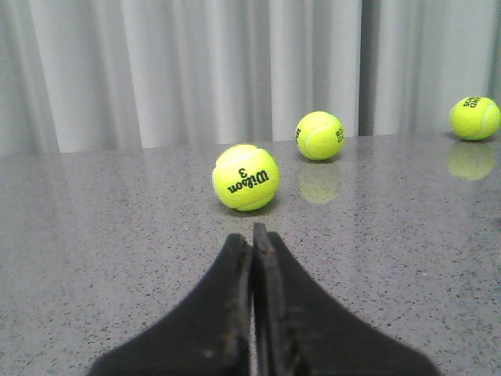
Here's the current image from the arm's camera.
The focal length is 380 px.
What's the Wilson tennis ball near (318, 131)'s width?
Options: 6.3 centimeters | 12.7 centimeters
6.3 centimeters
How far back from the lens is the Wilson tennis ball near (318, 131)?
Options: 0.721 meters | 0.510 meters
0.510 meters
